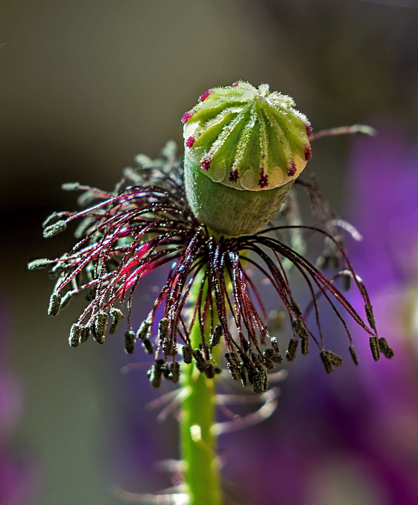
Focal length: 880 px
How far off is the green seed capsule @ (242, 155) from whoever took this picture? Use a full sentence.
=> In this image, the depth of the green seed capsule @ (242, 155) is roughly 65 millimetres.
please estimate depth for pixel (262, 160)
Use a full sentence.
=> In camera coordinates, pixel (262, 160) has a depth of 65 millimetres.
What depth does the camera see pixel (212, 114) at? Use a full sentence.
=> Along the camera's viewing axis, pixel (212, 114) is 67 millimetres out.
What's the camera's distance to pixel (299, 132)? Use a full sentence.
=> The distance between the lens and pixel (299, 132) is 67 millimetres.
